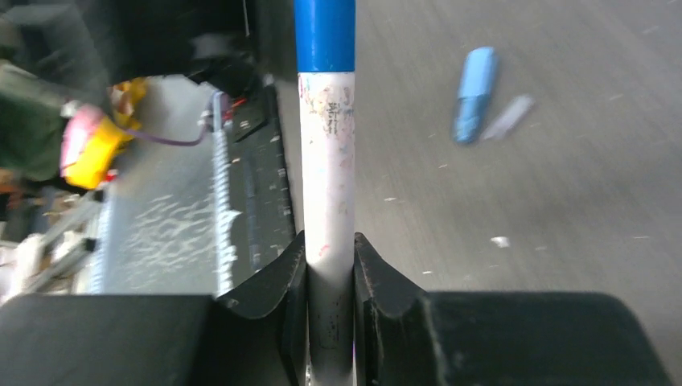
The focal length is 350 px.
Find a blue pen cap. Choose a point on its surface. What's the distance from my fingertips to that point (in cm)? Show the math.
Where the fingertips would meet: at (329, 239), depth ≈ 14.9 cm
Blue pen cap: at (326, 35), depth ≈ 8.4 cm
Forward = object depth − fingertip depth = 8.4 − 14.9 = -6.5 cm
Right of the fingertips ≈ 0.0 cm
Down from the fingertips ≈ -5.7 cm
Distance = √(forward² + right² + down²) = √((-6.5)² + 0.0² + (-5.7)²) = 8.6 cm
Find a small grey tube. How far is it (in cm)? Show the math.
Location: (509, 117)
Edges: (489, 139), (529, 96)
Size in pixels = √((529 − 489)² + (139 − 96)²) = 59 px
Real size ≈ 4.7 cm
Depth = focal length × real size / size in pixels = 350 × 4.7 / 59 = 27.9 cm
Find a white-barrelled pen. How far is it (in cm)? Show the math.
Location: (327, 161)
Edges: (303, 193), (353, 193)
Size in pixels = 353 − 303 = 50 px
Real size ≈ 1.4 cm
Depth = focal length × real size / size in pixels = 350 × 1.4 / 50 = 9.8 cm
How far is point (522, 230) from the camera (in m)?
0.26
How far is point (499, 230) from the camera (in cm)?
26.7
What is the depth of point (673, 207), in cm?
21.1
